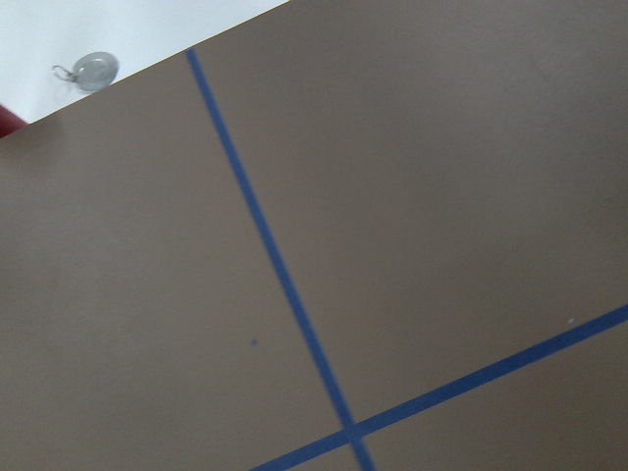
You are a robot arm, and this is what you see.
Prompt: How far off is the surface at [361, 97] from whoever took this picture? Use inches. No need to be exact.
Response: 16

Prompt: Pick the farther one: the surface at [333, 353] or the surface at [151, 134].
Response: surface at [151, 134]

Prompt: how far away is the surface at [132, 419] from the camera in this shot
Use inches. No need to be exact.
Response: 14

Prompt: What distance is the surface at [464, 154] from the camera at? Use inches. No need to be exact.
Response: 15

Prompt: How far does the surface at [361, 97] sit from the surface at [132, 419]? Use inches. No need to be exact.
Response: 13

